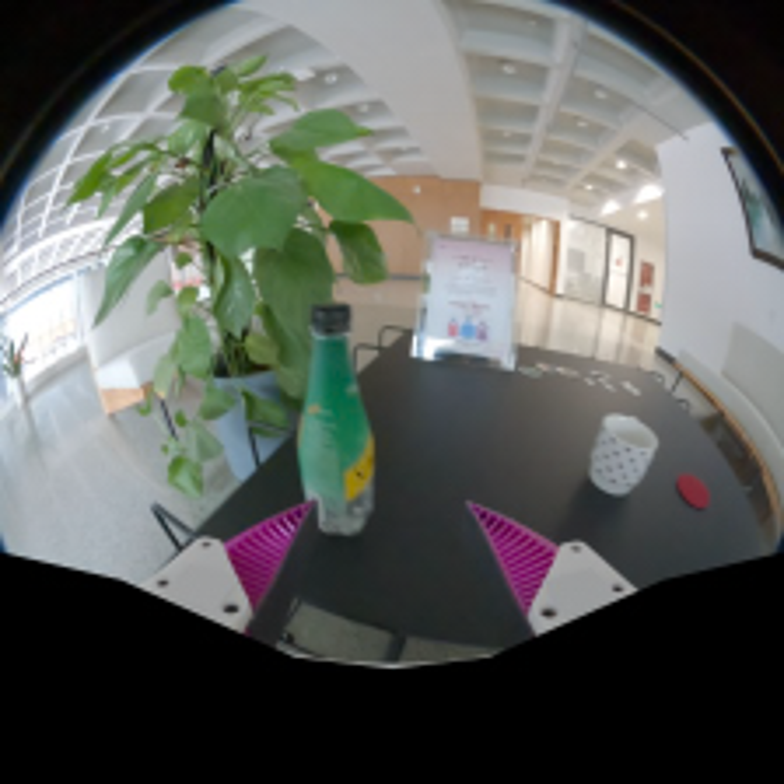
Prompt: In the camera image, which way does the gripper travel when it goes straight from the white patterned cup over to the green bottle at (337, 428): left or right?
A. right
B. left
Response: B. left

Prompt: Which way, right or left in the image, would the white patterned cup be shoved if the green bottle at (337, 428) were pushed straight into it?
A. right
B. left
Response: A. right

